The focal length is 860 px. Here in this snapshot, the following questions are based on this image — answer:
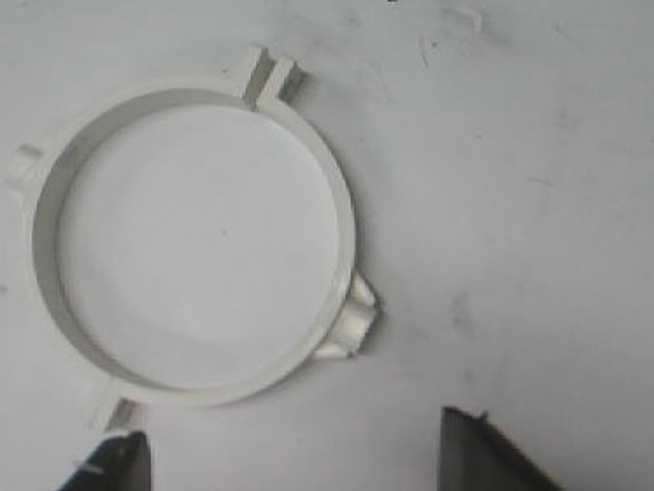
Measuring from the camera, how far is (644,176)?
0.312 m

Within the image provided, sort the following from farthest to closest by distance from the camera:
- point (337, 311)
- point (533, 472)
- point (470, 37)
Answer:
point (470, 37) > point (337, 311) > point (533, 472)

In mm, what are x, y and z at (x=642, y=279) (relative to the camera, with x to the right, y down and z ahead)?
(110, 12, 309)

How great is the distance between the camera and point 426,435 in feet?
1.017

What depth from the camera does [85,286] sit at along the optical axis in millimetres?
323

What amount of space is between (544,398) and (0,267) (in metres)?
0.209

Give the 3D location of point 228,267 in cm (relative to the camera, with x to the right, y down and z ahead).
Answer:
(-3.7, 0.8, 32.1)

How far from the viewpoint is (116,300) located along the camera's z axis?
1.057 feet

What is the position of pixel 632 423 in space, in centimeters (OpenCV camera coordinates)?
(10.5, 6.1, 30.4)

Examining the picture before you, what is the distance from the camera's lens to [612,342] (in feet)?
1.009

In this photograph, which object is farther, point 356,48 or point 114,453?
point 356,48

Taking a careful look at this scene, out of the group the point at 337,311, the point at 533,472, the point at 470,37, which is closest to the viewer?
the point at 533,472

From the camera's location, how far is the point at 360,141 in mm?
322

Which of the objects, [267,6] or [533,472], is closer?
[533,472]

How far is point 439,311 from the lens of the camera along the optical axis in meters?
0.314

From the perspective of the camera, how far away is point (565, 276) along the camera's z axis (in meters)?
0.311

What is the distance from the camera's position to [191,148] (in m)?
0.327

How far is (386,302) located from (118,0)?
0.157 meters

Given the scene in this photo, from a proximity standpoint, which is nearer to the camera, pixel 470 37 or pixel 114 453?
pixel 114 453

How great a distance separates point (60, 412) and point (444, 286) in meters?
0.151

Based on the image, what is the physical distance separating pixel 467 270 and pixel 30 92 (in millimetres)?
182

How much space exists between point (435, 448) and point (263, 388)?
6.5cm

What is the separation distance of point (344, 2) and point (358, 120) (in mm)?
45
